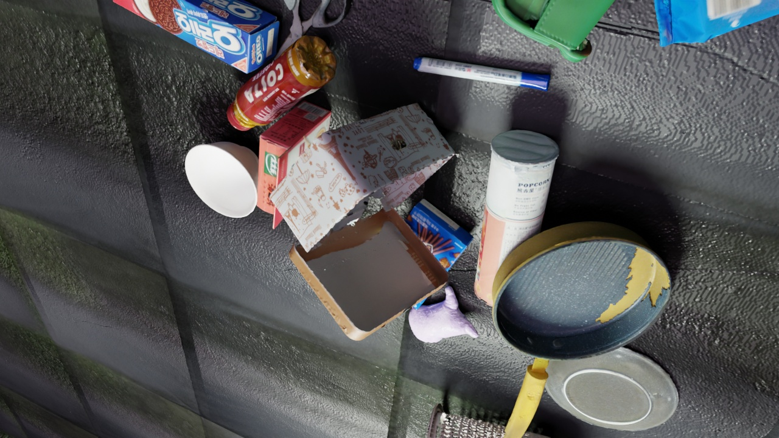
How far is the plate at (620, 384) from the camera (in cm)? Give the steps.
Edge pixels: (545, 389), (677, 389)
Real span across the view ≈ 18.4 cm
Span in the image = 677 - 545 = 132 px
Focal length ≈ 560 px
Depth = focal length × real span / span in the image = 560 × 18.4 / 132 = 78.1 cm
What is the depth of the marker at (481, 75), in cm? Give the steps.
Edge pixels: (413, 63), (549, 83)
Real span across the view ≈ 14.5 cm
Span in the image = √((549 - 413)² + (83 - 63)²) = 137 px
Depth = focal length × real span / span in the image = 560 × 14.5 / 137 = 59.3 cm
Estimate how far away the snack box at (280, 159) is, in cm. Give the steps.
Edge pixels: (309, 102), (257, 206)
Real span across the view ≈ 14.6 cm
Span in the image = √((309 - 257)² + (206 - 102)²) = 116 px
Depth = focal length × real span / span in the image = 560 × 14.6 / 116 = 70.5 cm
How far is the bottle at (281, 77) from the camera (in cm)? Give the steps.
Edge pixels: (232, 125), (328, 47)
Real span across the view ≈ 15.1 cm
Span in the image = √((328 - 232)² + (125 - 47)²) = 124 px
Depth = focal length × real span / span in the image = 560 × 15.1 / 124 = 68.2 cm
